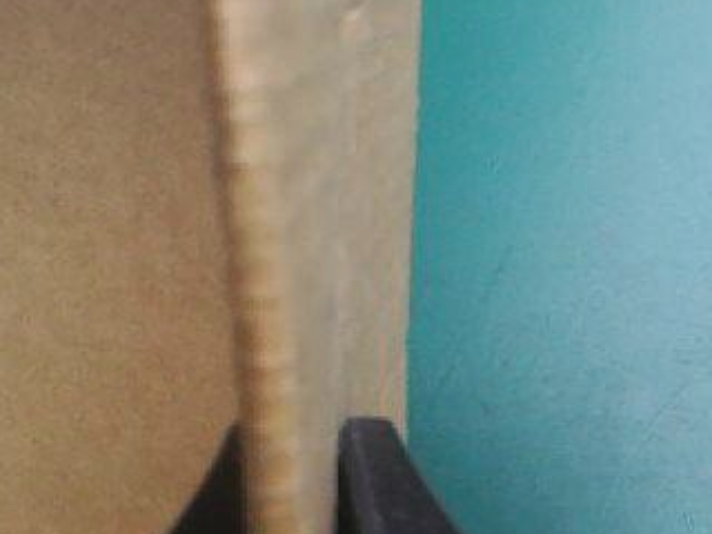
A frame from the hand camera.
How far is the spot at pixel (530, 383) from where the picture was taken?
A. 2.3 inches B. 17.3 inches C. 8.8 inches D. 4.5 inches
B. 17.3 inches
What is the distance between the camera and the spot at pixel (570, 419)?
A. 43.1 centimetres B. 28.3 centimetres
A. 43.1 centimetres
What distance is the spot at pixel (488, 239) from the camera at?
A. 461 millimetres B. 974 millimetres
A. 461 millimetres
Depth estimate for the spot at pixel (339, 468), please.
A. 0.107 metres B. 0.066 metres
A. 0.107 metres
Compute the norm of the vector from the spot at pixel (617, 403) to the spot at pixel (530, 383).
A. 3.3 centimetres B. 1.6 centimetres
A. 3.3 centimetres
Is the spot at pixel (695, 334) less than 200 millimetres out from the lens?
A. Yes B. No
B. No
